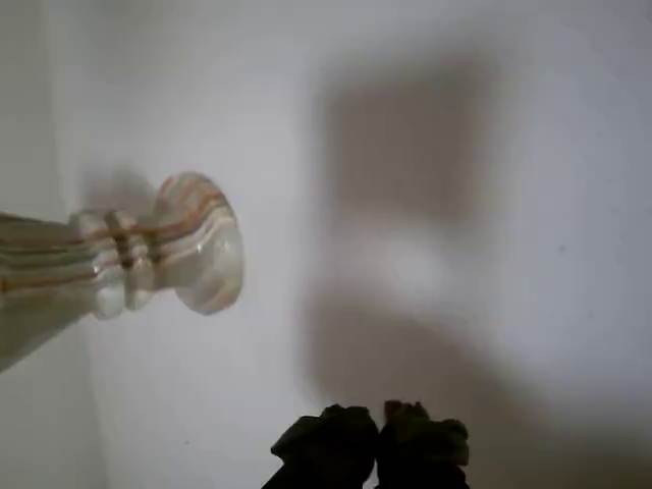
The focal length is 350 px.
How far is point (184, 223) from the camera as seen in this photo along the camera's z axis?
0.410 ft

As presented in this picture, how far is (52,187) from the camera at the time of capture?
0.837ft

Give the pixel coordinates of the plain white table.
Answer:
[489, 152]

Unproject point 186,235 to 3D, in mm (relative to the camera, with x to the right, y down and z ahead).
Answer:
(-38, -11, 123)

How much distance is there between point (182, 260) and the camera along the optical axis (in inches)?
4.80

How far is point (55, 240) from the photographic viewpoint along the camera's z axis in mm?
102

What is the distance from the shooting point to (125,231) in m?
0.113

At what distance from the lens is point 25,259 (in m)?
0.096

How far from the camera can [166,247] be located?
0.119 meters

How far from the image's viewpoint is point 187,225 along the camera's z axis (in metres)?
0.124

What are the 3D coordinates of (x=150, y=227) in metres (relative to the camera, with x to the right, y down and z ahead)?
(-0.050, -0.013, 0.119)
